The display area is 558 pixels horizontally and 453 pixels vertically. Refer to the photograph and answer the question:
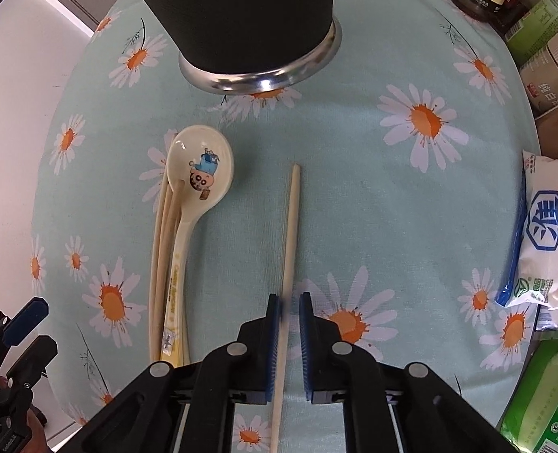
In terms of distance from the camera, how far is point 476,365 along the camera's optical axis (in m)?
0.11

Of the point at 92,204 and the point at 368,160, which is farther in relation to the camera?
the point at 92,204

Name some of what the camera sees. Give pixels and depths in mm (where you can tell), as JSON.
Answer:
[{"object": "cup", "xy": [249, 20]}, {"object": "spoon", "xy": [192, 199], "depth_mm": 133}]

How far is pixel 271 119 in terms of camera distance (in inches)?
5.31

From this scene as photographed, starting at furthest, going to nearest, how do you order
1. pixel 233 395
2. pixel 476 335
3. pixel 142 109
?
pixel 142 109
pixel 476 335
pixel 233 395

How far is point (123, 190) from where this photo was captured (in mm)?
145

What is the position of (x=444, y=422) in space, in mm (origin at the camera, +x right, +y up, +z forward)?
(46, -54, 41)

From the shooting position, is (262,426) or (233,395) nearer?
(233,395)

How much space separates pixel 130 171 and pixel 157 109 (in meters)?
0.05

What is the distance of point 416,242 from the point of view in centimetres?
12.1

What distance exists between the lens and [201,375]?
6.2 cm

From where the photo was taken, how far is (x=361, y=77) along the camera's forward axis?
130 millimetres

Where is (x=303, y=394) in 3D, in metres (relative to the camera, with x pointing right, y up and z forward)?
(0.014, -0.099, 0.122)

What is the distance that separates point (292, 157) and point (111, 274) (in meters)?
0.14

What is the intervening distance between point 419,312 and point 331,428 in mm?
94

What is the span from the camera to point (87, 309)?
0.477ft

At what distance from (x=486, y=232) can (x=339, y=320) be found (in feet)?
0.35

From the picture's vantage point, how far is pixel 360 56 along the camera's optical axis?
0.13m
